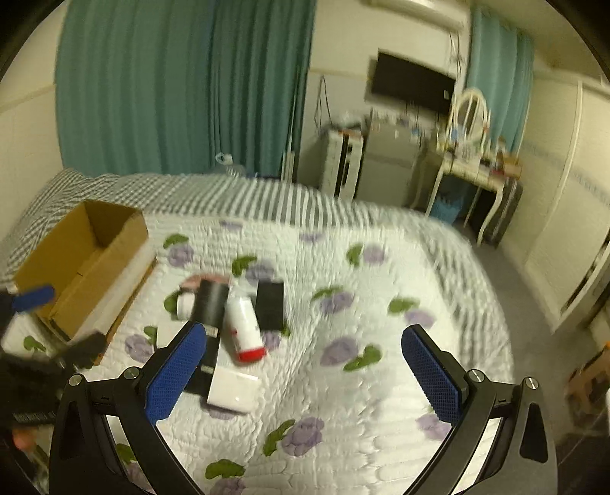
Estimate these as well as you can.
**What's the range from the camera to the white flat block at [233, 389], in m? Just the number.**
0.226

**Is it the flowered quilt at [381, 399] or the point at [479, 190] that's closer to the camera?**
flowered quilt at [381, 399]

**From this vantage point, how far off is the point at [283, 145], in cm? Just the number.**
205.4

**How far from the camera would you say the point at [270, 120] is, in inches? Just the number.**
75.4

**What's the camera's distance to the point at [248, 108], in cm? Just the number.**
182.8

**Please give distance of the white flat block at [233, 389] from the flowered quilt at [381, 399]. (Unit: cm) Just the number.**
15.9

